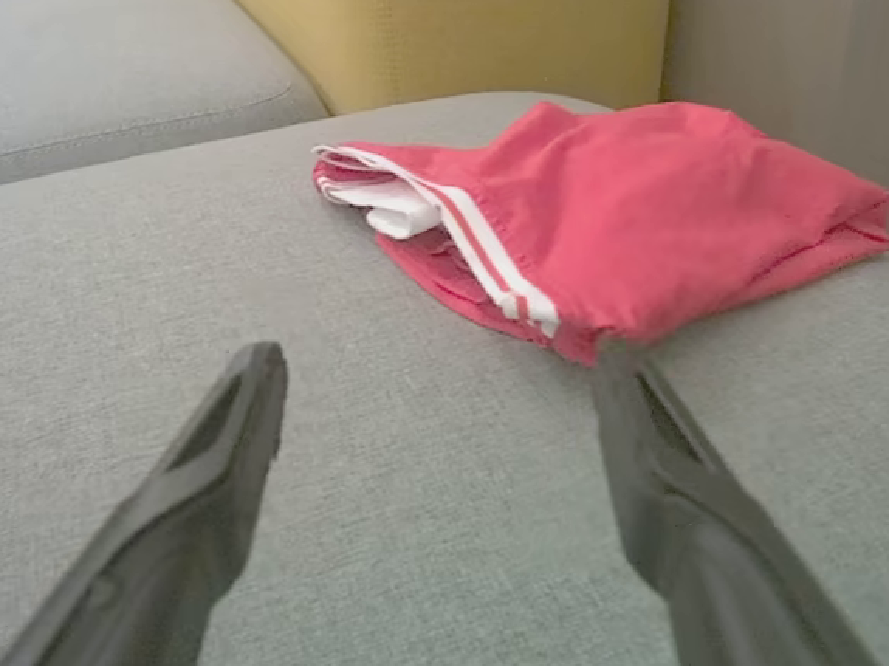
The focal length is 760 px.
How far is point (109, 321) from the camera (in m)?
0.306
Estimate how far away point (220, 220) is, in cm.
37.8
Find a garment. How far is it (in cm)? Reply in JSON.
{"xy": [623, 220], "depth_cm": 29.8}
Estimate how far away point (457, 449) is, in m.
0.246
